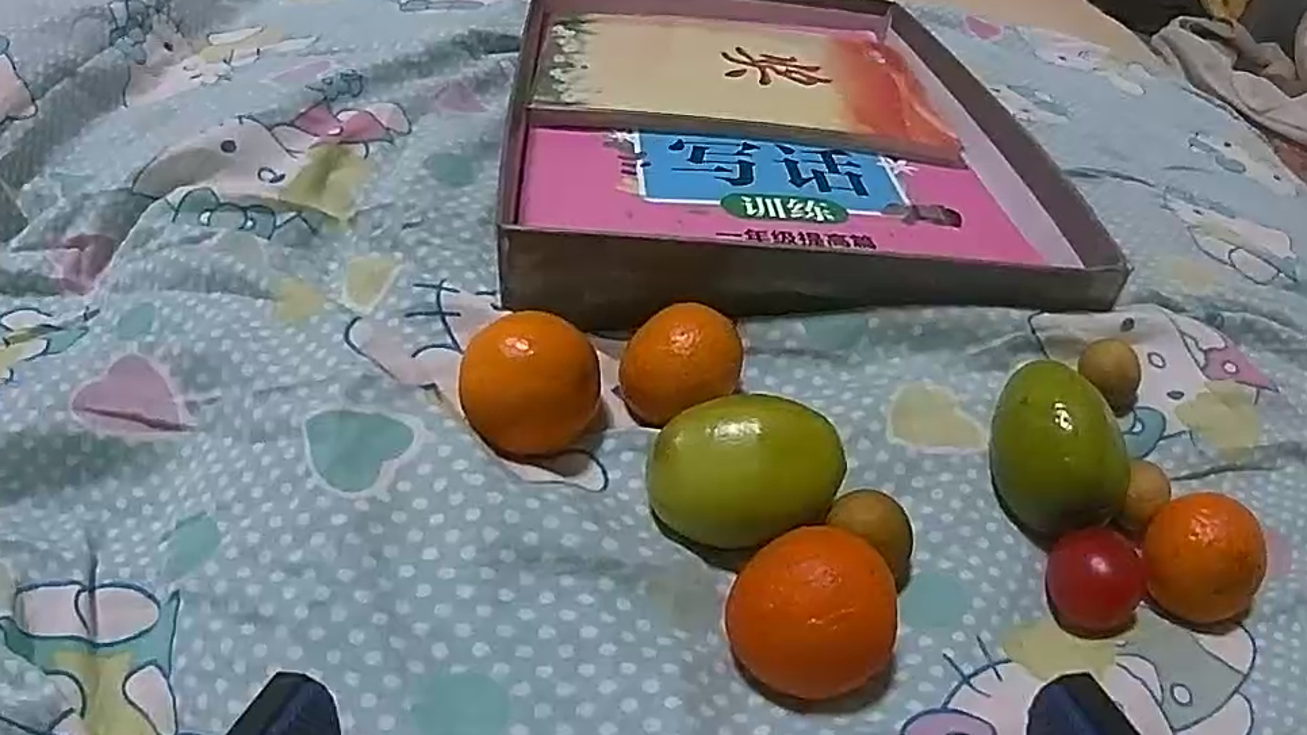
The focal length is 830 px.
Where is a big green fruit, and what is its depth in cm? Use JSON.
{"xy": [747, 467], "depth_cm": 20.3}
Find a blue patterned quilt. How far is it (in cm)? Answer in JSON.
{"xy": [56, 272], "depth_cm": 25.5}
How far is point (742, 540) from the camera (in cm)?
20.7
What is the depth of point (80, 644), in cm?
16.2
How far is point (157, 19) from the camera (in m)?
0.36
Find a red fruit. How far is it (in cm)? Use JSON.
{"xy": [1092, 578], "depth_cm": 20.9}
